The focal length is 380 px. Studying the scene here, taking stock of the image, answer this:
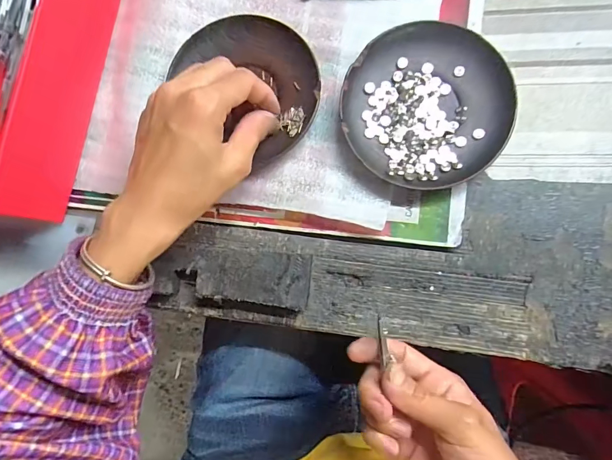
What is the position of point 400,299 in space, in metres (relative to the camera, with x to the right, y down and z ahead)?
(0.070, 0.051, 0.282)

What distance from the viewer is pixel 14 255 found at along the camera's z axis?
1.062 ft

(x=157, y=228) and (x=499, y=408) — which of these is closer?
(x=157, y=228)

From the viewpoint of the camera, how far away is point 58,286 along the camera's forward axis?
230 millimetres

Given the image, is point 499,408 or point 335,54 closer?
point 335,54

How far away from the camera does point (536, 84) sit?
0.280 meters

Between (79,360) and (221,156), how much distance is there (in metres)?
0.149

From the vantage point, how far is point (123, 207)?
0.235 metres

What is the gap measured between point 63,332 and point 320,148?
0.684 feet

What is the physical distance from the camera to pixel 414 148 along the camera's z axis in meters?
0.274

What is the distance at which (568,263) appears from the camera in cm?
26.4

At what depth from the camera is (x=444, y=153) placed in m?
0.272

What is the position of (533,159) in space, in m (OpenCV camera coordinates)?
(0.164, -0.051, 0.275)

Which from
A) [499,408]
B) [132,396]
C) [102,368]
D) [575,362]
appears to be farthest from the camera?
[499,408]

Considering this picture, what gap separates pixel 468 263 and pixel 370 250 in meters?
0.070

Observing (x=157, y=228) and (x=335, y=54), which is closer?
(x=157, y=228)

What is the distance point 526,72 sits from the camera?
0.925ft

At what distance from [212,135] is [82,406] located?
0.643ft

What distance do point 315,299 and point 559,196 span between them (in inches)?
7.43

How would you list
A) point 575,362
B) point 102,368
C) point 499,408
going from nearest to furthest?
1. point 102,368
2. point 575,362
3. point 499,408

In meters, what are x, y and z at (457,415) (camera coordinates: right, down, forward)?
(0.089, 0.108, 0.224)

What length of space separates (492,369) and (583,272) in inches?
19.86

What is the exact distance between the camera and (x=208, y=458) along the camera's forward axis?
34.4cm
